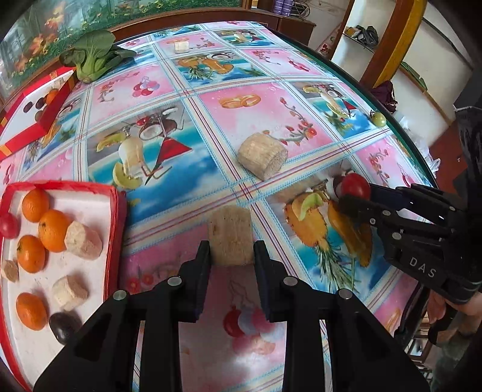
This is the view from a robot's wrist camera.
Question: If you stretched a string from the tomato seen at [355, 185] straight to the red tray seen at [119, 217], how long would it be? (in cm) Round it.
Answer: Approximately 18 centimetres.

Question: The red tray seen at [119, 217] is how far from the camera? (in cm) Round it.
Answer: 11 centimetres or so.

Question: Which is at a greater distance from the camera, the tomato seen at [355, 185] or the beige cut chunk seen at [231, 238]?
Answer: That would be the tomato.

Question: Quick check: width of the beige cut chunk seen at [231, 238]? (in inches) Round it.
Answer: It's about 1 inch across.

